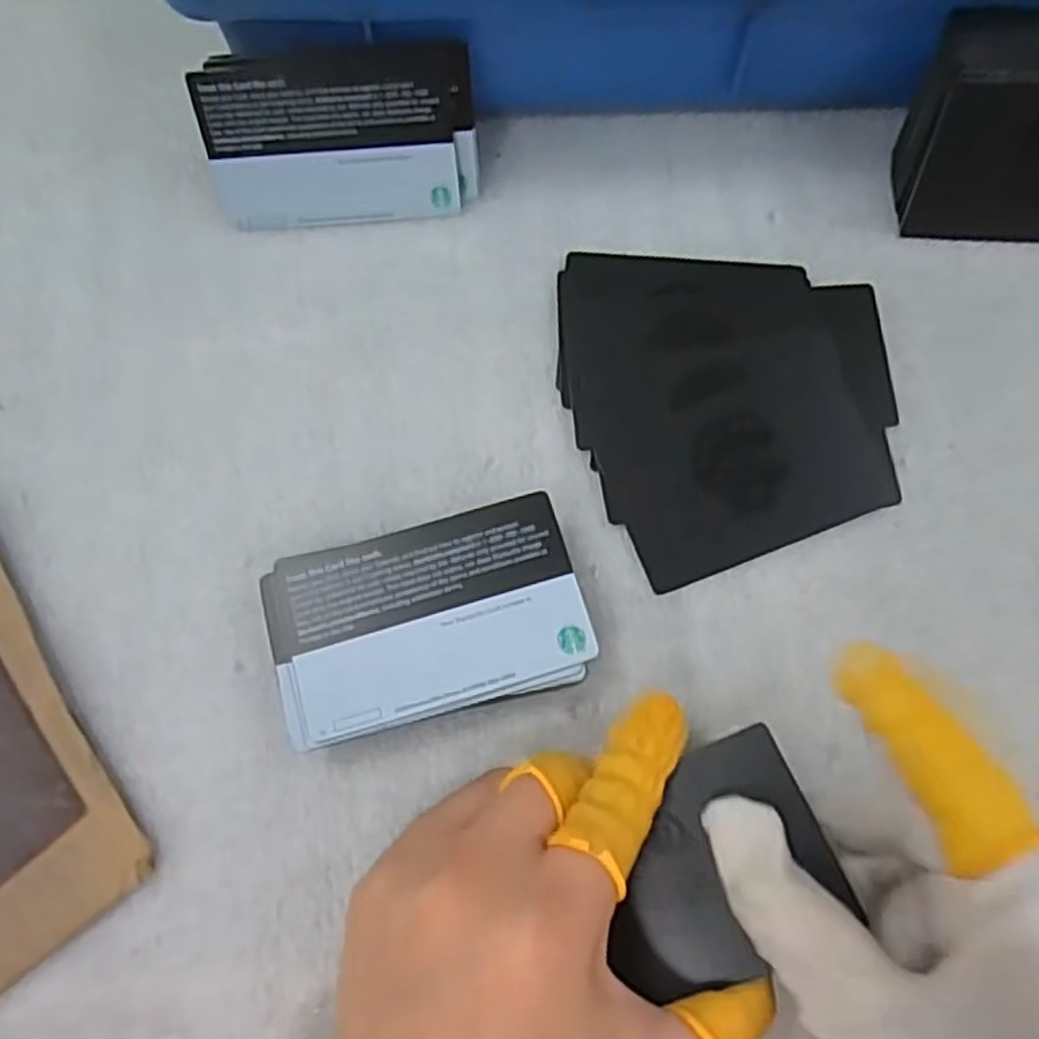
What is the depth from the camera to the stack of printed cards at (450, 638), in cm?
25.1
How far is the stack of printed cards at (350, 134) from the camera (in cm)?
28.5
